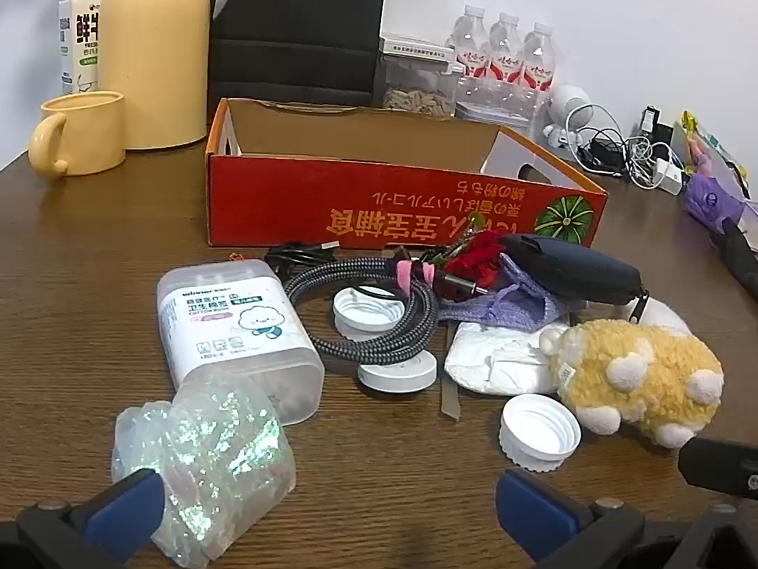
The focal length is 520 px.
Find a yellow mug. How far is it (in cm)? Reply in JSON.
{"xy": [80, 134], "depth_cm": 46.2}
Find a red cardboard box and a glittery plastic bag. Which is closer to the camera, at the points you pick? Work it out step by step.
Red cardboard box: pixel (363, 178), depth ≈ 35.4 cm
Glittery plastic bag: pixel (220, 453), depth ≈ 16.0 cm
Depths: 16.0 < 35.4
Answer: glittery plastic bag
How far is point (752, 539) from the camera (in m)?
0.066
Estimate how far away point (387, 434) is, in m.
0.244
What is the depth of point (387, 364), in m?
0.261
